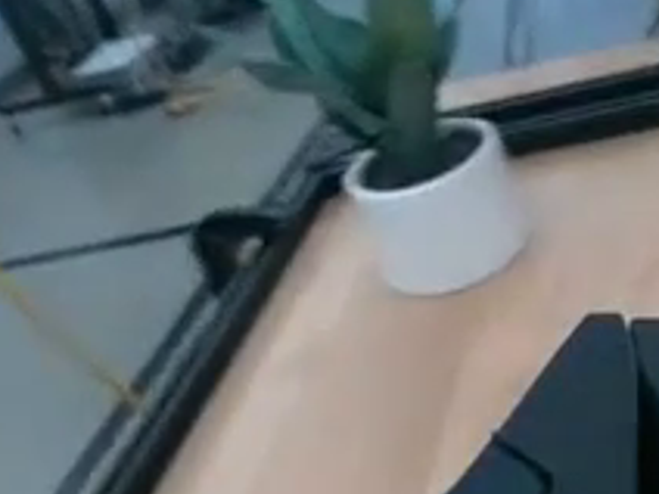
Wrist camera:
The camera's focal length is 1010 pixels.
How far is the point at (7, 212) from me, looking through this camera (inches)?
161.2 inches
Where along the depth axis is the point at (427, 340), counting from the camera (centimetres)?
58.3 centimetres
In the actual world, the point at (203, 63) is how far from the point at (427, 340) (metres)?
4.449 metres
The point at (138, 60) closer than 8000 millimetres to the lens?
yes
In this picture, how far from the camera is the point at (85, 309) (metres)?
3.086 metres
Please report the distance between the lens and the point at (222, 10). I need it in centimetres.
549.4 centimetres
